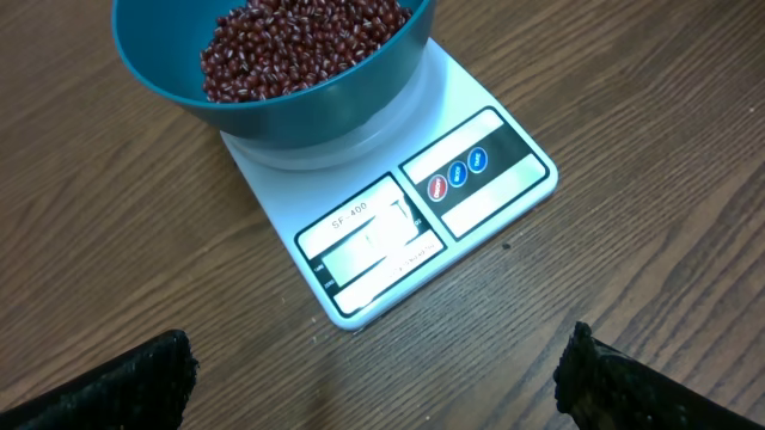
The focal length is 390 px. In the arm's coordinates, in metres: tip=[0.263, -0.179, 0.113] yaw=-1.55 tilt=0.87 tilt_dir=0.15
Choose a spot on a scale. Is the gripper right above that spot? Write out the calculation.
Scale: pixel (384, 201)
Spot straight below the gripper: (416, 370)
Error right in the picture ≈ -0.014 m
Error up in the picture ≈ 0.089 m
Picture right, in the arm's axes = (cos(yaw), sin(yaw)) = (cos(-1.55), sin(-1.55)) = (0.021, -1.000)
Picture up, in the arm's axes = (-sin(yaw), cos(yaw)) = (1.000, 0.021)
Move = error right × picture right + error up × picture up = -0.014 × (0.021, -1.000) + 0.089 × (1.000, 0.021) = (0.089, 0.016) m
New position = tip + move = (0.263, -0.179) + (0.089, 0.016) = (0.352, -0.163) m
Distance to move = √(0.089² + 0.016²) = 0.090 m
Lined up (within 0.02 m)? 0.090 ≥ 0.02, so no
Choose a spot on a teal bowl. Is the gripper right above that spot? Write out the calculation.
Teal bowl: pixel (163, 29)
Spot straight below the gripper: (416, 370)
Error right in the picture ≈ -0.131 m
Error up in the picture ≈ 0.176 m
Picture right, in the arm's axes = (cos(yaw), sin(yaw)) = (cos(-1.55), sin(-1.55)) = (0.021, -1.000)
Picture up, in the arm's axes = (-sin(yaw), cos(yaw)) = (1.000, 0.021)
Move = error right × picture right + error up × picture up = -0.131 × (0.021, -1.000) + 0.176 × (1.000, 0.021) = (0.173, 0.135) m
New position = tip + move = (0.263, -0.179) + (0.173, 0.135) = (0.436, -0.044) m
Distance to move = √(0.173² + 0.135²) = 0.219 m
Lined up (within 0.02 m)? 0.219 ≥ 0.02, so no
